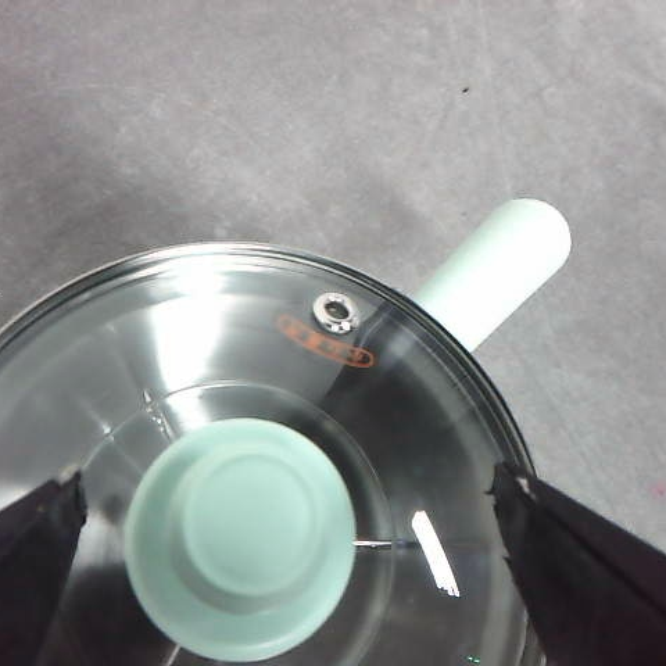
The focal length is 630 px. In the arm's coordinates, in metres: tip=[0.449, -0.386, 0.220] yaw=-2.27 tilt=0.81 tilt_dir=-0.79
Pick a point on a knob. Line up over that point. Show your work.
Knob: at (240, 534)
Going straight down, the gripper lands at: (294, 487)
Gap right in the image ≈ -0.010 m
Gap up in the image ≈ -0.008 m
Image right, in the arm's axes = (cos(yaw), sin(yaw)) = (cos(-2.27), sin(-2.27)) = (-0.644, -0.765)
Image up, in the arm's axes = (-sin(yaw), cos(yaw)) = (0.765, -0.644)
Move = gap right × image right + gap up × image up = -0.010 × (-0.644, -0.765) + (-0.008) × (0.765, -0.644) = (0.000, 0.013) m
New position = tip + move = (0.449, -0.386) + (0.000, 0.013) = (0.449, -0.373) m
Distance to move = √(0.000² + 0.013²) = 0.013 m
Lined up already (within 0.02 m)? 0.013 < 0.02, so yes
